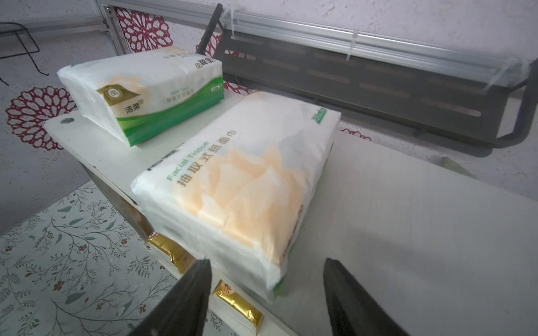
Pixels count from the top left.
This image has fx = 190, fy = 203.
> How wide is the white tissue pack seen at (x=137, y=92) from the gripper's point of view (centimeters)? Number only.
8.8
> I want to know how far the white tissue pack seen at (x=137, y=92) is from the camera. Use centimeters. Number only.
17.0
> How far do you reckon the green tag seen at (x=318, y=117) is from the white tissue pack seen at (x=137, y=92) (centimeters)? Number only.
16.2
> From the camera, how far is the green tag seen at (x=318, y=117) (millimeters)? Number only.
153
